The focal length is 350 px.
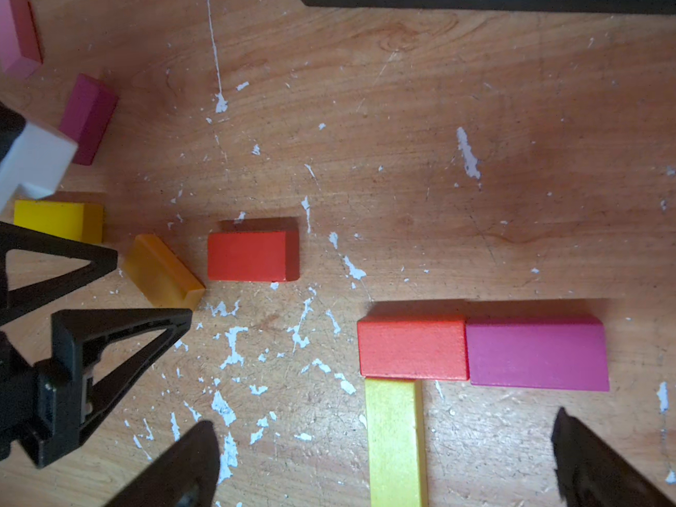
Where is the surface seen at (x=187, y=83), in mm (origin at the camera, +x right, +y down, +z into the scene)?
(-109, -117, 271)

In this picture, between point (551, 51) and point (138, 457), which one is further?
point (138, 457)

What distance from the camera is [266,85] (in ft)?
0.786

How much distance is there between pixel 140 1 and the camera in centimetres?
29.3

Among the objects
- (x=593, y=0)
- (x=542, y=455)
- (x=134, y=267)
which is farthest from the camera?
(x=134, y=267)

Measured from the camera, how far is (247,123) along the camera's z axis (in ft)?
0.809

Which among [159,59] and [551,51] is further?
[159,59]

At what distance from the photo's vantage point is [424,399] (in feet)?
0.635

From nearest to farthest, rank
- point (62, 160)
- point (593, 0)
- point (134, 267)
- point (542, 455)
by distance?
point (593, 0)
point (542, 455)
point (62, 160)
point (134, 267)

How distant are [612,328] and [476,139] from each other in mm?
110

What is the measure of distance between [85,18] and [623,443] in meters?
0.472

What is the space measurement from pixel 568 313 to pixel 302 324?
0.153 meters

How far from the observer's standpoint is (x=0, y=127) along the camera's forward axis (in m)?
0.178

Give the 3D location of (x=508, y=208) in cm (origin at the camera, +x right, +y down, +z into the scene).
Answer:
(8.9, -2.2, 17.0)

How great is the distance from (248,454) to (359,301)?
12.9cm

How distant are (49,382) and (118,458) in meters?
0.155

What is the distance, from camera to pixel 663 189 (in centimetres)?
13.9

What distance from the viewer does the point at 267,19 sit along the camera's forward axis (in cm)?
23.8

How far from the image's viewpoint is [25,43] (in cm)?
34.0

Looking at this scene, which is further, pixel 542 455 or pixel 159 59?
pixel 159 59

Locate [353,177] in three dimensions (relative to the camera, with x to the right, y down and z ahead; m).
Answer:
(0.010, -0.043, 0.211)

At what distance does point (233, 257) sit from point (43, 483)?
29.0 centimetres

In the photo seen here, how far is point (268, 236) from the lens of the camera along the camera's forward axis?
22.1 cm
